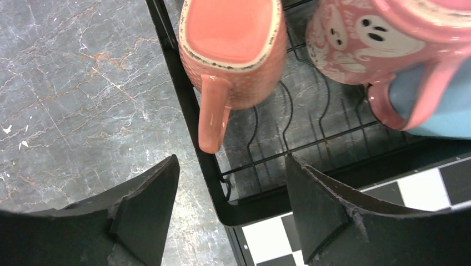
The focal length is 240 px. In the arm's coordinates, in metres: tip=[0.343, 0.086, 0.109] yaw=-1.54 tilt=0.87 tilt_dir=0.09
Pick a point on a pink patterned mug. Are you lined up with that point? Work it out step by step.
Pink patterned mug: at (371, 37)
Going straight down, the gripper lands at: (239, 148)
Offset right in the image ≈ 0.076 m
Offset up in the image ≈ 0.068 m
Image right, in the arm's axes = (cos(yaw), sin(yaw)) = (cos(-1.54), sin(-1.54)) = (0.031, -1.000)
Image up, in the arm's axes = (-sin(yaw), cos(yaw)) = (1.000, 0.031)
Move = offset right · image right + offset up · image up = 0.076 · (0.031, -1.000) + 0.068 · (1.000, 0.031) = (0.070, -0.074) m
New position = tip + move = (0.343, 0.086) + (0.070, -0.074) = (0.413, 0.012) m
Distance to move = √(0.070² + (-0.074)²) = 0.102 m
Lined up (within 0.02 m)? 0.102 ≥ 0.02, so no
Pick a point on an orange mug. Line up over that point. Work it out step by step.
Orange mug: at (233, 38)
Going straight down, the gripper lands at: (239, 148)
Offset right in the image ≈ 0.003 m
Offset up in the image ≈ 0.065 m
Image right, in the arm's axes = (cos(yaw), sin(yaw)) = (cos(-1.54), sin(-1.54)) = (0.031, -1.000)
Image up, in the arm's axes = (-sin(yaw), cos(yaw)) = (1.000, 0.031)
Move = offset right · image right + offset up · image up = 0.003 · (0.031, -1.000) + 0.065 · (1.000, 0.031) = (0.065, -0.001) m
New position = tip + move = (0.343, 0.086) + (0.065, -0.001) = (0.408, 0.085) m
Distance to move = √(0.065² + (-0.001)²) = 0.065 m
Lined up before moving (within 0.02 m)? 0.065 ≥ 0.02, so no
